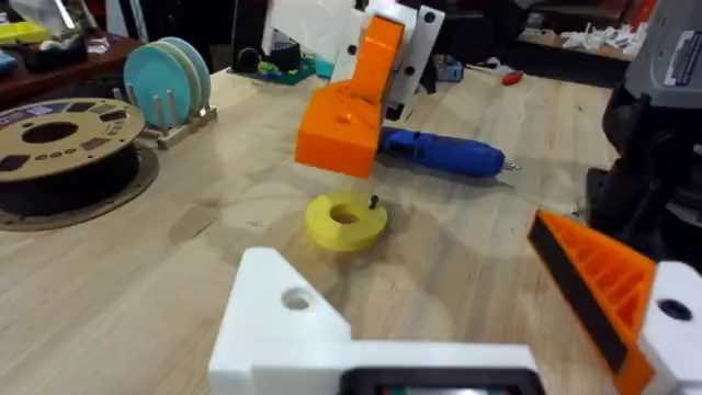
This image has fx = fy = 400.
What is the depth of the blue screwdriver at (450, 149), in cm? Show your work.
Physical span ≈ 4.3 cm
Opposite edges: (446, 170), (453, 138)
Apparent span = √((453 − 446)² + (170 − 138)²) = 33 px
Depth = focal length × physical span / apparent span = 400 × 4.3 / 33 = 52.1 cm
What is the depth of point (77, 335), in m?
0.32
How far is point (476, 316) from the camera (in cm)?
34.9
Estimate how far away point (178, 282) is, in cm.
37.0
